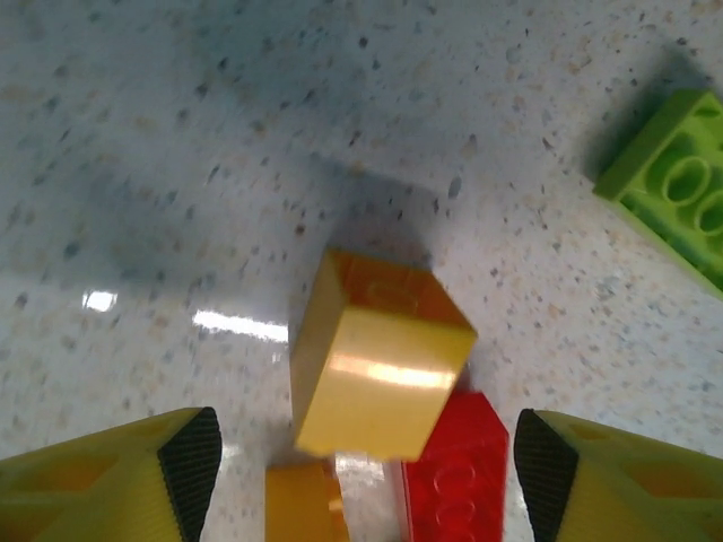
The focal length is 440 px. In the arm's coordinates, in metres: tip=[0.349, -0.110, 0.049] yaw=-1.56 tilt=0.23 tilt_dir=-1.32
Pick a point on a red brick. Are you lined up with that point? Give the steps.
Red brick: pixel (458, 474)
Where the gripper would land: (362, 413)
Gap right in the image ≈ 0.031 m
Gap up in the image ≈ -0.037 m
Image right, in the arm's axes = (cos(yaw), sin(yaw)) = (cos(-1.56), sin(-1.56)) = (0.011, -1.000)
Image up, in the arm's axes = (-sin(yaw), cos(yaw)) = (1.000, 0.011)
Move = gap right × image right + gap up × image up = 0.031 × (0.011, -1.000) + (-0.037) × (1.000, 0.011) = (-0.037, -0.031) m
Target = tip + move = (0.349, -0.110) + (-0.037, -0.031) = (0.312, -0.141) m
Length of the move = √((-0.037)² + (-0.031)²) = 0.048 m
Lined up (within 0.02 m)? 0.048 ≥ 0.02, so no
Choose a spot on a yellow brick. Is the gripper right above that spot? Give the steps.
Yellow brick: pixel (379, 367)
Where the gripper would land: (362, 413)
Gap right in the image ≈ 0.004 m
Gap up in the image ≈ 0.012 m
Image right, in the arm's axes = (cos(yaw), sin(yaw)) = (cos(-1.56), sin(-1.56)) = (0.011, -1.000)
Image up, in the arm's axes = (-sin(yaw), cos(yaw)) = (1.000, 0.011)
Move = gap right × image right + gap up × image up = 0.004 × (0.011, -1.000) + 0.012 × (1.000, 0.011) = (0.012, -0.004) m
Target = tip + move = (0.349, -0.110) + (0.012, -0.004) = (0.361, -0.114) m
Length of the move = √(0.012² + (-0.004)²) = 0.013 m
Lined up (within 0.02 m)? 0.013 < 0.02, so yes
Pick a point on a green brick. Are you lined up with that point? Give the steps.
Green brick: pixel (676, 181)
Where the gripper would land: (362, 413)
Gap right in the image ≈ 0.088 m
Gap up in the image ≈ 0.044 m
Image right, in the arm's axes = (cos(yaw), sin(yaw)) = (cos(-1.56), sin(-1.56)) = (0.011, -1.000)
Image up, in the arm's axes = (-sin(yaw), cos(yaw)) = (1.000, 0.011)
Move = gap right × image right + gap up × image up = 0.088 × (0.011, -1.000) + 0.044 × (1.000, 0.011) = (0.045, -0.088) m
Target = tip + move = (0.349, -0.110) + (0.045, -0.088) = (0.394, -0.198) m
Length of the move = √(0.045² + (-0.088)²) = 0.099 m
Lined up (within 0.02 m)? 0.099 ≥ 0.02, so no
